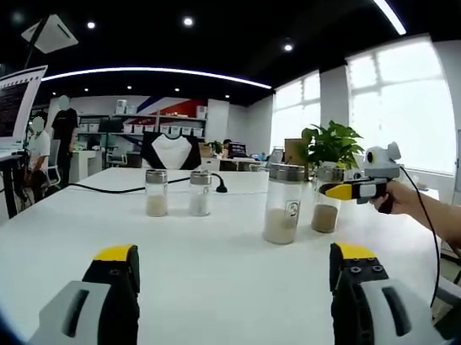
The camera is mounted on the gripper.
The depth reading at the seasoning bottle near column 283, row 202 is 243 mm.
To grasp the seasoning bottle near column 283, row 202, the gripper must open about 49 mm.
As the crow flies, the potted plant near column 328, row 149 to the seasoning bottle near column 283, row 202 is 718 mm.
